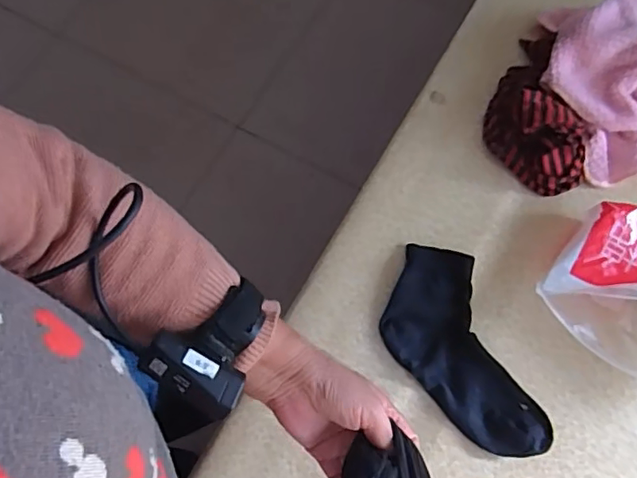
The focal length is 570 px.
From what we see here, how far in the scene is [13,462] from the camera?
18.5cm

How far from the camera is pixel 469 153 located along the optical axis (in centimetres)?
69.7

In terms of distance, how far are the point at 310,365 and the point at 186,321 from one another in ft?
0.327

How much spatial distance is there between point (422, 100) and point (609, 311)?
330 millimetres

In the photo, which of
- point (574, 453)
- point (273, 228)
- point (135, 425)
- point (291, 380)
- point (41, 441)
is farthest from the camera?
point (273, 228)

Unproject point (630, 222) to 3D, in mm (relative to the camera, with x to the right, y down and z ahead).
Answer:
(335, -14, 630)

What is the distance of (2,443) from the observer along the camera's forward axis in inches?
7.24

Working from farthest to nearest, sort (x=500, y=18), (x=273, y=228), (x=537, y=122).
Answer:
(x=273, y=228) > (x=500, y=18) > (x=537, y=122)

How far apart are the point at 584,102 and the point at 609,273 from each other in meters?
0.197

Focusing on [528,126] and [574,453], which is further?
[528,126]

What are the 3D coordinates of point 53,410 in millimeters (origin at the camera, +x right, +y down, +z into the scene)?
(-101, 66, 208)

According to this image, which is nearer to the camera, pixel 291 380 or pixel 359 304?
pixel 291 380

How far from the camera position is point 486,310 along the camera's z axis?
2.048ft

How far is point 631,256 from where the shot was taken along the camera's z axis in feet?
2.049

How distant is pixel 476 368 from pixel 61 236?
1.412ft

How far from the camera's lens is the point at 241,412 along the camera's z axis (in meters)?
0.585

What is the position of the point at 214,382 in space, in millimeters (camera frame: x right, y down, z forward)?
(-71, 98, 375)

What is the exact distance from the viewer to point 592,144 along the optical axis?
0.671 metres

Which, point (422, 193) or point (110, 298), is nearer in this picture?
point (110, 298)

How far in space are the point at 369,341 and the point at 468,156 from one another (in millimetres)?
255

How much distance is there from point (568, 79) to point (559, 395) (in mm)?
352

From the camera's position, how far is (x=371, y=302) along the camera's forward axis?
629mm

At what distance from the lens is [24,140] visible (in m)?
0.318
